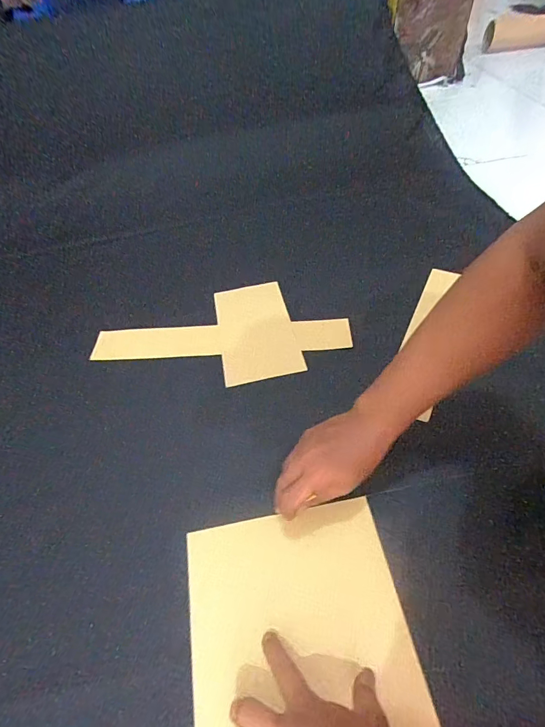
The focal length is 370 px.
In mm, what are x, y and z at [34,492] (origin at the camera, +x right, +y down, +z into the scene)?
(-337, 182, 529)

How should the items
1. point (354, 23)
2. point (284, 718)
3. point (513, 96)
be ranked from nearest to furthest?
point (284, 718)
point (354, 23)
point (513, 96)

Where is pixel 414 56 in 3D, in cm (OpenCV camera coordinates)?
(42.8, -92.1, 112.6)

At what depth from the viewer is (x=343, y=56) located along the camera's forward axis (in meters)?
1.08

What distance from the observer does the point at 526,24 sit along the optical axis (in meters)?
1.34

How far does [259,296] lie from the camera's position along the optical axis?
0.67 m

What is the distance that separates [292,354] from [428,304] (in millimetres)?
273

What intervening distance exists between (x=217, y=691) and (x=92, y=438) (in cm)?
37.3

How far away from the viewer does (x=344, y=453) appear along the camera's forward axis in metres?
0.38

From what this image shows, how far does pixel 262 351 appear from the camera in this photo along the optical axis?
605 millimetres

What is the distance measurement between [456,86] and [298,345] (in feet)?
3.77

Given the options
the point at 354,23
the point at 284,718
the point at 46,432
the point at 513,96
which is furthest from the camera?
the point at 513,96

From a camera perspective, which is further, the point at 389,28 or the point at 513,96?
the point at 513,96

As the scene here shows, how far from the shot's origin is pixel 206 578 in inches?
16.27

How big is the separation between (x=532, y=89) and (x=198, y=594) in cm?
166.0

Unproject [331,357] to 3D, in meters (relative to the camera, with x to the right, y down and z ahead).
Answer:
(0.094, -0.009, 0.594)

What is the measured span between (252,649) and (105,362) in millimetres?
453

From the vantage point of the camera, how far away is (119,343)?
61.8 cm

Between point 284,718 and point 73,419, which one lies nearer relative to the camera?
point 284,718

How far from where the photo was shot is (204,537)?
43.4 cm

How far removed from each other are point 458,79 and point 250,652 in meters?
1.55

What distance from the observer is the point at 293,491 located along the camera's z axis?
389mm

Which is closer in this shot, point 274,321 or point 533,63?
point 274,321
